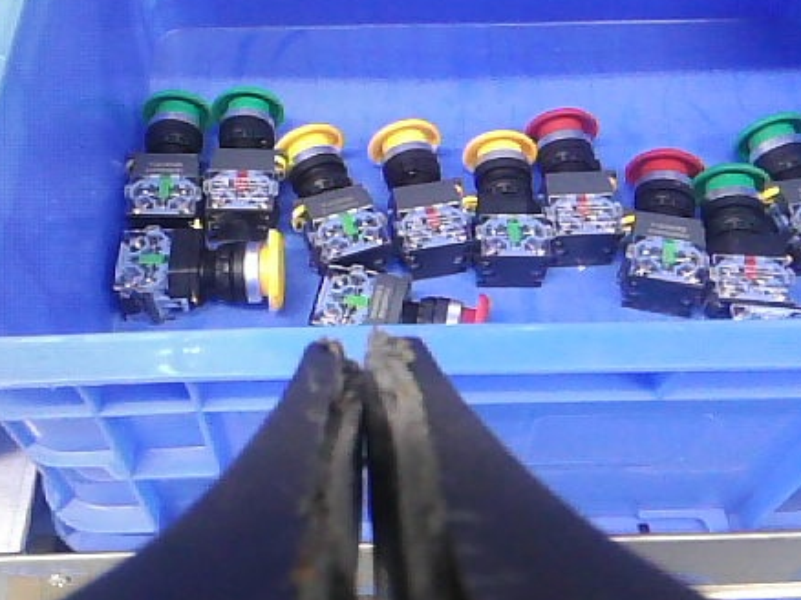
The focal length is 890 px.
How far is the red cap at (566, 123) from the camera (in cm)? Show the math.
Actual size ≈ 3.5 cm
Edges: (529, 125), (596, 122)
Apparent size = √((596 − 529)² + (125 − 122)²) = 67 px
Distance from the camera = focal length × actual size / apparent size = 890 × 3.5 / 67 = 46.5 cm
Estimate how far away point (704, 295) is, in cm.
41.4
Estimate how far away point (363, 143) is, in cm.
49.2
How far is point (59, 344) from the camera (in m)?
0.239
